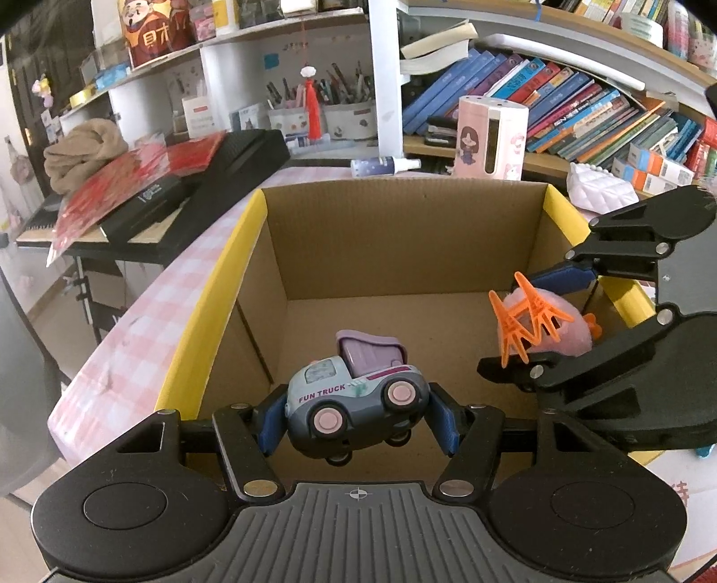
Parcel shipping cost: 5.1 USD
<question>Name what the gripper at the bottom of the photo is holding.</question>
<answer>a toy truck</answer>
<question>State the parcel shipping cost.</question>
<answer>5.1 USD</answer>
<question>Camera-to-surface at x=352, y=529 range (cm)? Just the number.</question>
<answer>4.9</answer>
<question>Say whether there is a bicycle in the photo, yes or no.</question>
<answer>No</answer>
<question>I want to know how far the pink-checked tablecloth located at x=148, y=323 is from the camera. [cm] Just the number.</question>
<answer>30.5</answer>
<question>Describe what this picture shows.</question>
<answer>A gripper holds a small toy truck over an open cardboard box while another gripper holds a pink toy with orange feet, with shelves of books and stationery behind them.</answer>
